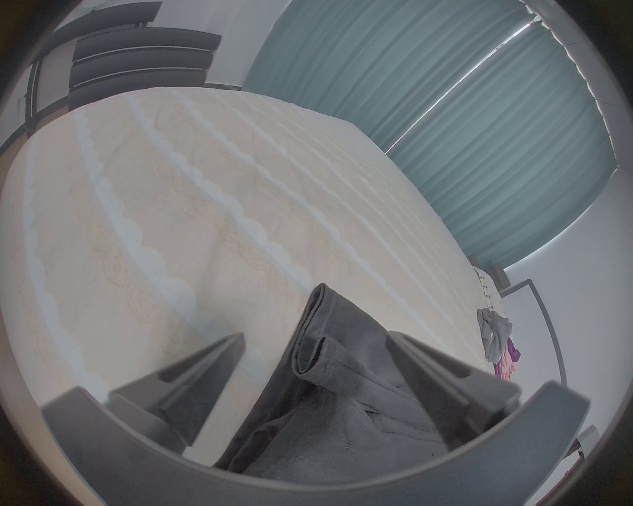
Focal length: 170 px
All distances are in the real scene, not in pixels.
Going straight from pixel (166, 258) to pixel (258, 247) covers 70 millimetres.
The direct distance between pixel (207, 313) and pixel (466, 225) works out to 1912 millimetres.
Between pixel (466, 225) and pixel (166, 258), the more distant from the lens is pixel (466, 225).
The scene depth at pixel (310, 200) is 214 millimetres.
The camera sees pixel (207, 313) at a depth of 93 millimetres.
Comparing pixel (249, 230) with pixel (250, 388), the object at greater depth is pixel (249, 230).
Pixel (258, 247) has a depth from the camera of 138 millimetres.
